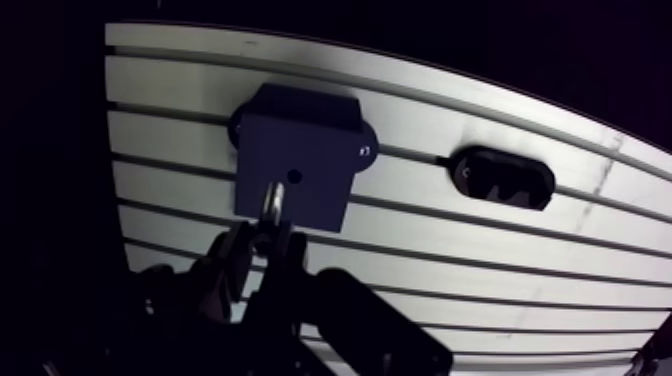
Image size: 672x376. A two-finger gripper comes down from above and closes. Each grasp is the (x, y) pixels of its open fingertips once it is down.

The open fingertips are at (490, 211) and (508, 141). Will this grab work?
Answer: Yes

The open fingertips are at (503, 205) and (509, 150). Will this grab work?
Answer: Yes

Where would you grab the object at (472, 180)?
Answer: [[500, 215], [512, 137]]

